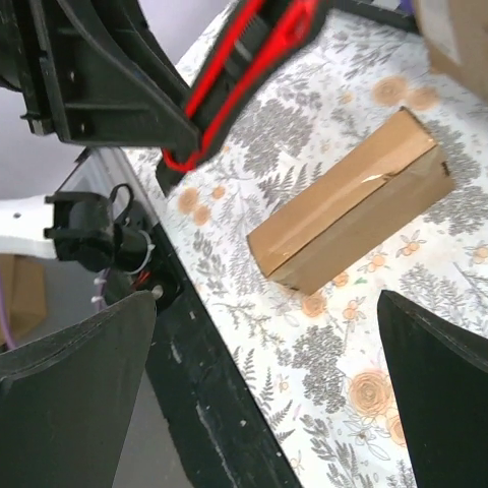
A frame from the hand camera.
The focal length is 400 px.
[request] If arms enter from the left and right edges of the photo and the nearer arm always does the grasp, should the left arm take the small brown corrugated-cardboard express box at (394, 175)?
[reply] no
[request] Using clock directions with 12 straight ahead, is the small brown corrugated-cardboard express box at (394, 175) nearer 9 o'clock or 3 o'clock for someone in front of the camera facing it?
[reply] 9 o'clock
